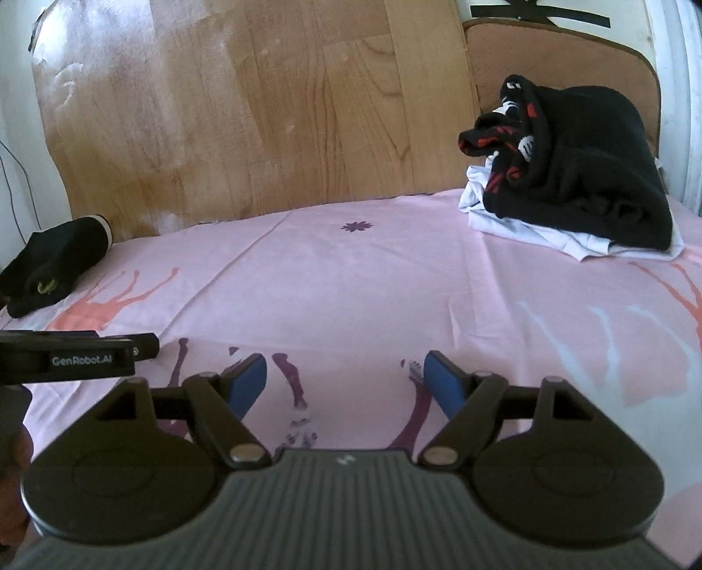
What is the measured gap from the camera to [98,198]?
50.8 centimetres

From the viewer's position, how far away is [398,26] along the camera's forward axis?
0.330m

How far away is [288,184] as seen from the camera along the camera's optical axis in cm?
47.8

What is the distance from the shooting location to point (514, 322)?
0.606 feet

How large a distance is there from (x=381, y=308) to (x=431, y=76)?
1.177 feet

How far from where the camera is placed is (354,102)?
401 mm

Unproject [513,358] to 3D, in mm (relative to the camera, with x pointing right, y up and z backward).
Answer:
(84, -29, -157)

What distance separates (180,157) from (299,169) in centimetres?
22.4

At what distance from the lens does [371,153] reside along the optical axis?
437mm

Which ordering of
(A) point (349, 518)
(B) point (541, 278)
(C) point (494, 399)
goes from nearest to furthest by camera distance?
(A) point (349, 518), (C) point (494, 399), (B) point (541, 278)

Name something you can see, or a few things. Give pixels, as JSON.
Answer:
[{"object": "brown headboard", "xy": [557, 57]}]

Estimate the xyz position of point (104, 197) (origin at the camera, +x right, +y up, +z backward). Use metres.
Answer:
(-0.528, 0.225, -0.509)

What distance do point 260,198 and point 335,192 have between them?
127 millimetres

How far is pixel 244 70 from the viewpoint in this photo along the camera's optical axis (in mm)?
386

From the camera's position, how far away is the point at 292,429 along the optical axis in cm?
14.5

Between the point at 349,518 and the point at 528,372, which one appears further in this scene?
the point at 528,372

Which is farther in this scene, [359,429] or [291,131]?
[291,131]

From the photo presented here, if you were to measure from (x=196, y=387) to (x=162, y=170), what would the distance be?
56.4cm
